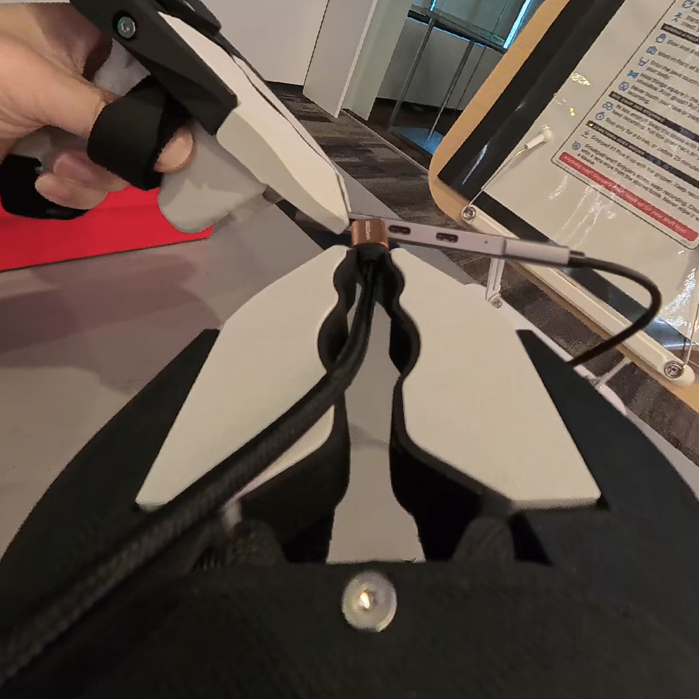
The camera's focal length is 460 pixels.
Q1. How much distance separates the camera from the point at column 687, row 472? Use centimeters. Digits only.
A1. 47.0

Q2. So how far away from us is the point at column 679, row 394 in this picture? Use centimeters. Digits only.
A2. 32.4

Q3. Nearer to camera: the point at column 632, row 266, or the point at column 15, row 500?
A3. point at column 15, row 500

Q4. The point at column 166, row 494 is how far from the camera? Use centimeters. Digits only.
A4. 7.1

